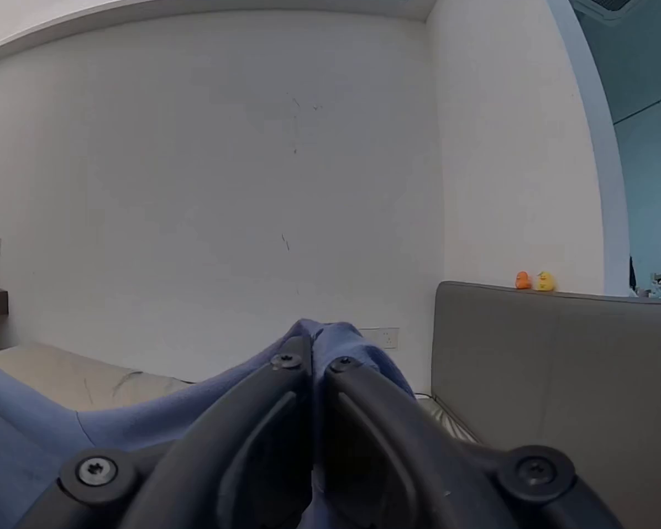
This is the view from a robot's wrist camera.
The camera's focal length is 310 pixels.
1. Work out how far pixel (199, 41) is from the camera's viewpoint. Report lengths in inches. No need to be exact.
50 inches
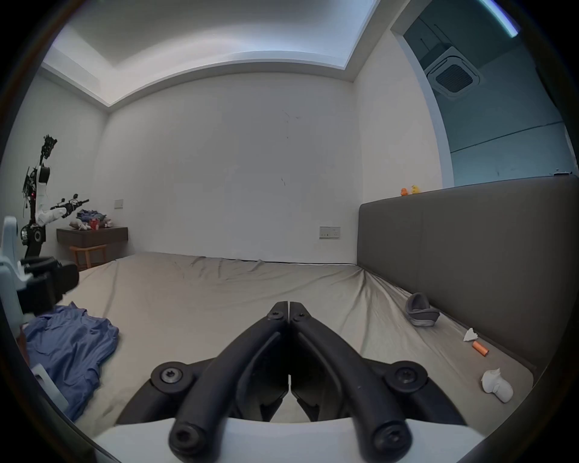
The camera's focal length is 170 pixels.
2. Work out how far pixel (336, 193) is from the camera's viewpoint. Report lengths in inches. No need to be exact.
53 inches
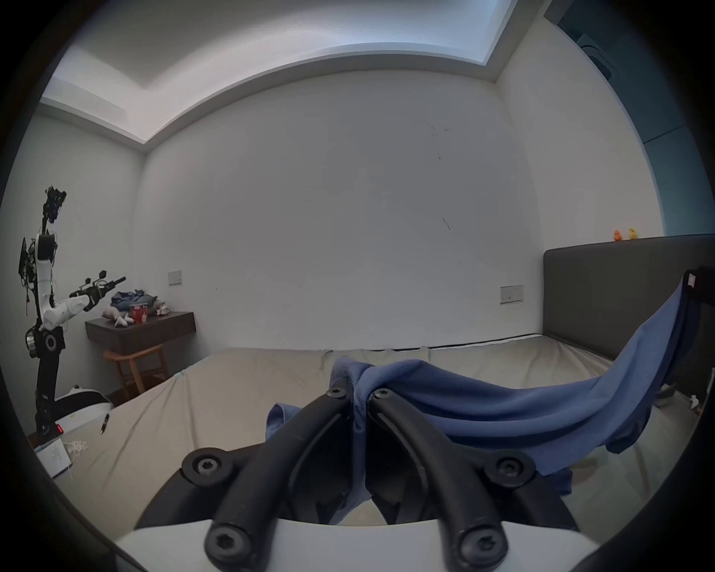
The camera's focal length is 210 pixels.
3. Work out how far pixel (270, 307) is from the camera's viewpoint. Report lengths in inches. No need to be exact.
44 inches
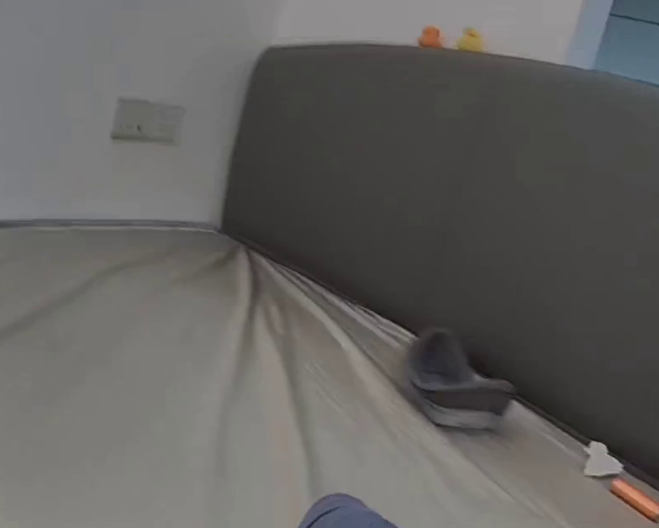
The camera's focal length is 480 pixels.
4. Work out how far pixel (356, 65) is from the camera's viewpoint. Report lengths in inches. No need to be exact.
36 inches
